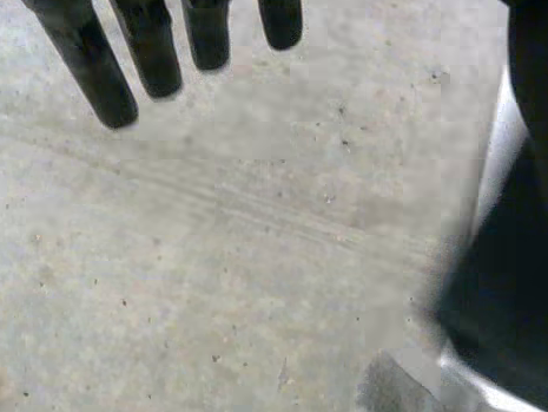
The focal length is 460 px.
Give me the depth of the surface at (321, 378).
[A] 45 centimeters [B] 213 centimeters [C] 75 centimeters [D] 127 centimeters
A
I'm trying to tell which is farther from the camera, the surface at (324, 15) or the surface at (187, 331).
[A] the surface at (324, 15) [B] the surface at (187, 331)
A
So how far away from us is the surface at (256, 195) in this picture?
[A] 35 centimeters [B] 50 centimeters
B
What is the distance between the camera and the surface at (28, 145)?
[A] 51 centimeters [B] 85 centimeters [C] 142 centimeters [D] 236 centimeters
A
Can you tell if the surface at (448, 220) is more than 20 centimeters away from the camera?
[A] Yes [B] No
A
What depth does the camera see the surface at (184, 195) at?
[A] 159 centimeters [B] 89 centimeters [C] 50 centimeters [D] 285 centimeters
C
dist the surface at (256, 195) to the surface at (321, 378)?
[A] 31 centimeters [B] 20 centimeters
B
